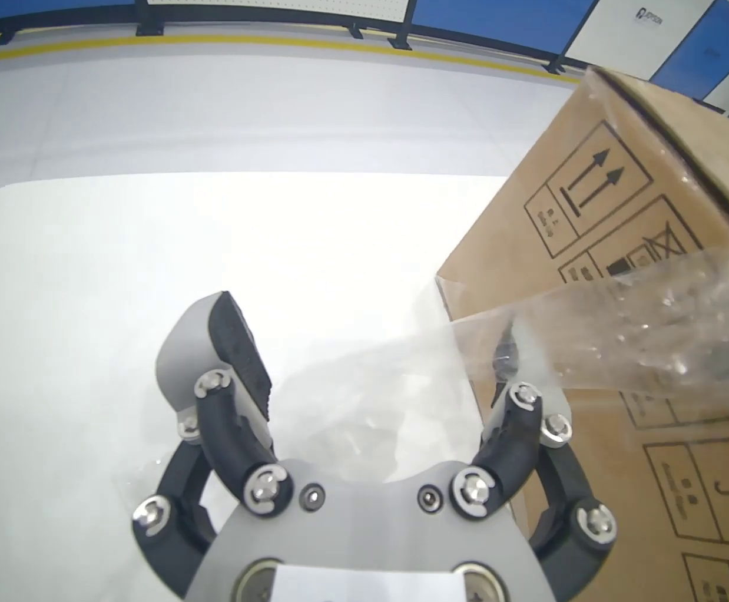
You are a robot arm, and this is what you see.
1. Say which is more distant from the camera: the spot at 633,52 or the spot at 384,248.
The spot at 633,52
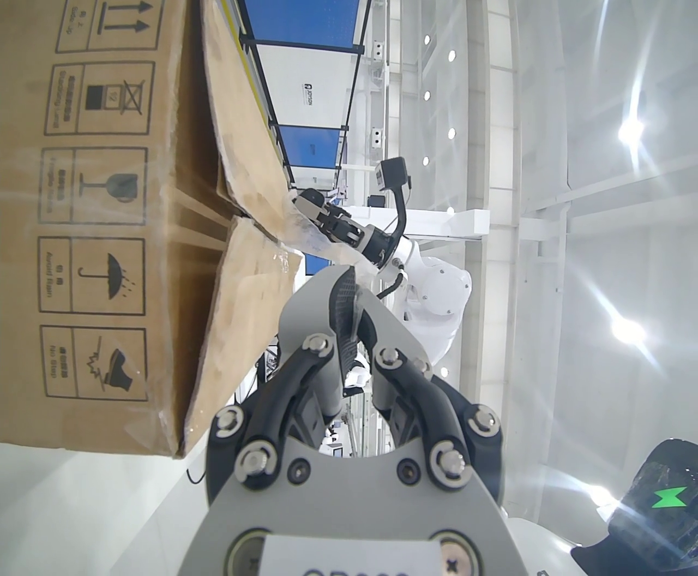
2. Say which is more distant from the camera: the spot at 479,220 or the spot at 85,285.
The spot at 479,220
